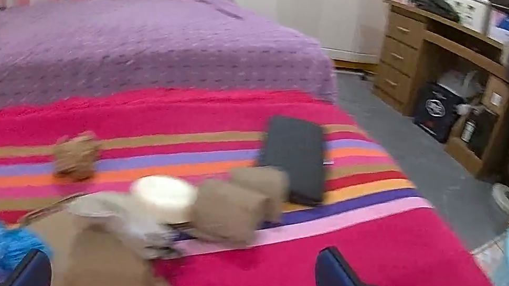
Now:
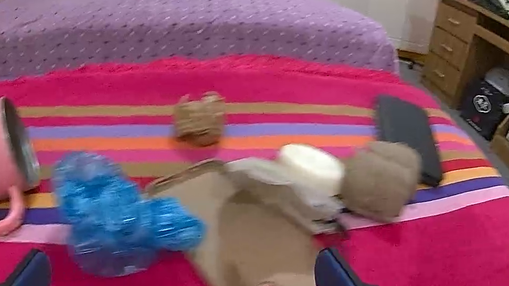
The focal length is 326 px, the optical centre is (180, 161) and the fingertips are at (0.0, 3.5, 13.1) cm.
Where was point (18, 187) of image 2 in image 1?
out of view
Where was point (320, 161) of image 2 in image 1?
[169, 191]
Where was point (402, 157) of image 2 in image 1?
[259, 182]
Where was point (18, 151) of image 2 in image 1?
out of view
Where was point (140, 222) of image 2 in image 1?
out of view
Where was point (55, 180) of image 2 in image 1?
out of view
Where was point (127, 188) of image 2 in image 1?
out of view
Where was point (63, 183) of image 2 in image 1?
out of view
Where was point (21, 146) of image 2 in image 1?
out of view
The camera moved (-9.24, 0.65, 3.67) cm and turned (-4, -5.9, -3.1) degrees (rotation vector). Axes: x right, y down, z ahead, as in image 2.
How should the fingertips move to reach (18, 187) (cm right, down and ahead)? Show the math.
Match in image 1: out of view, so can't triangulate
Estimated depth ≈ 21.6 cm
Right of the camera ≈ -11.9 cm
Down from the camera ≈ 1.9 cm
From the fingertips = (right, down, depth) - fingertips = (-11.9, 1.9, 21.6) - (0.0, 3.5, 13.1) = (-11.9, -1.6, 8.5) cm
Is that point where the fingertips would close? no
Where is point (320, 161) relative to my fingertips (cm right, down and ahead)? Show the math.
Match in image 1: (169, 191)
Lens distortion: too large to triangulate
Estimated depth ≈ 24.0 cm
Right of the camera ≈ 11.1 cm
Down from the camera ≈ 0.0 cm
From the fingertips = (right, down, depth) - fingertips = (11.1, 0.0, 24.0) - (0.0, 3.5, 13.1) = (11.1, -3.5, 10.9) cm
Is that point where the fingertips would close? no
